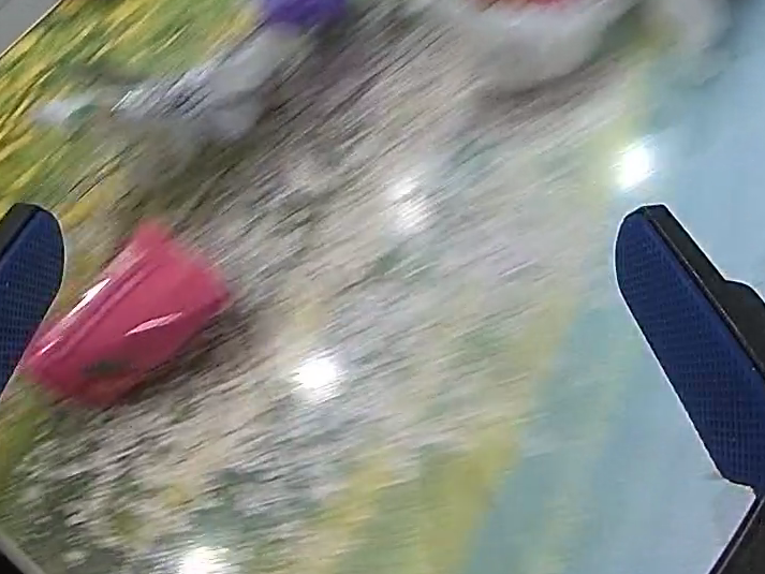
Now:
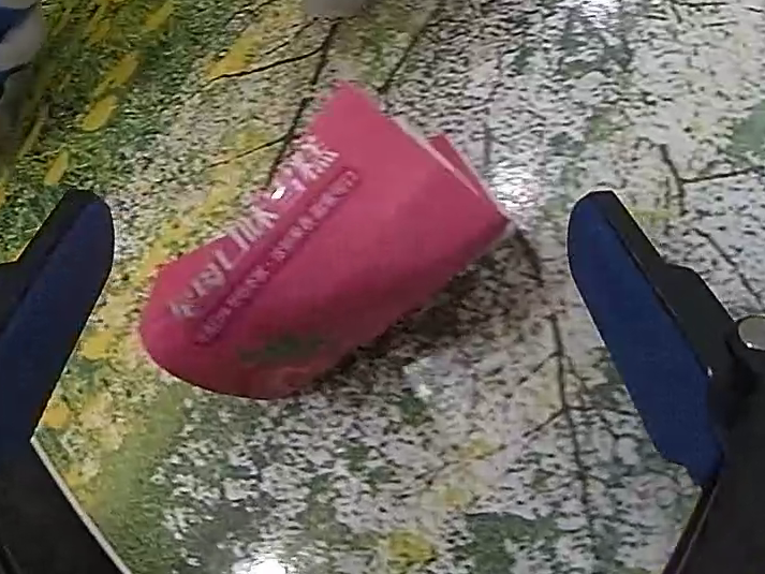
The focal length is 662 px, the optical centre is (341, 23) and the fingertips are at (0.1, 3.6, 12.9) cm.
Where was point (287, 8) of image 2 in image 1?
[114, 181]
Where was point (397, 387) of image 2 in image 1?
[173, 400]
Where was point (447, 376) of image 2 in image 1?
[204, 392]
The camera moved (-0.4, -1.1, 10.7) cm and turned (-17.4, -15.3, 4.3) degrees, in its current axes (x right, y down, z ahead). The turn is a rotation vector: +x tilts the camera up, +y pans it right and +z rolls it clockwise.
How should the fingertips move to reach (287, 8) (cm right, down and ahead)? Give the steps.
Same point in image 1: (114, 181)
Lens distortion: too large to triangulate
Depth ≈ 20.4 cm
Right of the camera = (x - centre x) * depth / focal length = (287 - 341) * 20.4 / 662 = -1.7 cm
Down from the camera = (y - centre y) * depth / focal length = (8 - 23) * 20.4 / 662 = -0.5 cm
Offset = (right, down, depth) - fingertips = (-1.7, -0.5, 20.4) - (0.1, 3.6, 12.9) = (-1.8, -4.1, 7.5) cm
Would the fingertips close on that exact spot? no
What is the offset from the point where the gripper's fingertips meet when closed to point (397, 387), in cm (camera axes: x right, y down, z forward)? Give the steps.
Same point in image 1: (173, 400)
Lens distortion: too large to triangulate
Depth ≈ 12.0 cm
Right of the camera ≈ 1.2 cm
Down from the camera ≈ 7.4 cm
Offset = (right, down, depth) - fingertips = (1.2, 7.4, 12.0) - (0.1, 3.6, 12.9) = (1.1, 3.8, -0.9) cm
Would the fingertips close on that exact spot? no
